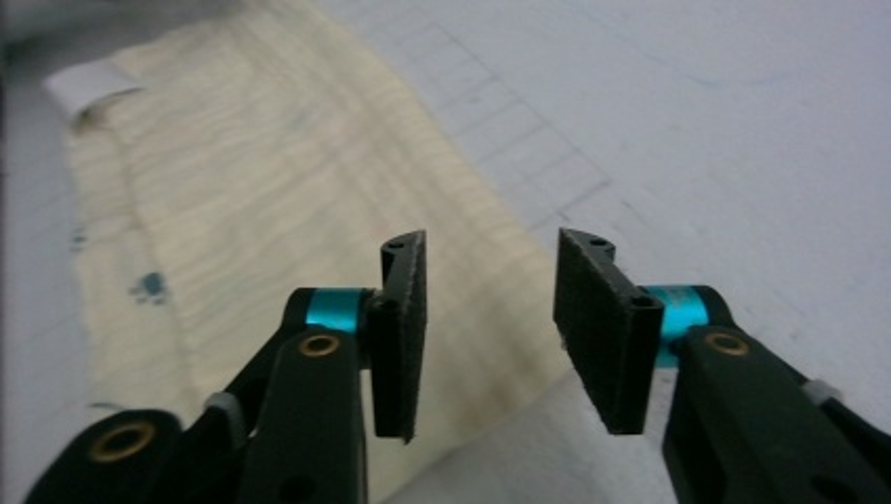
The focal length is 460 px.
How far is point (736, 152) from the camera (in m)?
0.169
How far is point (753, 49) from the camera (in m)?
0.193
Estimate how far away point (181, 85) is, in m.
0.258
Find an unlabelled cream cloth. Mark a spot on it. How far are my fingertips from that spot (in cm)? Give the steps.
Where the fingertips would meet: at (481, 278), depth ≈ 11.2 cm
Unlabelled cream cloth: at (257, 166), depth ≈ 21.2 cm
Ahead = object depth - fingertip depth = 21.2 - 11.2 = 10.0 cm
Right of the fingertips ≈ -9.6 cm
Down from the fingertips ≈ -4.6 cm
Straight-line distance = sqrt(ahead^2 + right^2 + down^2) = sqrt(10.0^2 + (-9.6)^2 + (-4.6)^2) = 14.6 cm
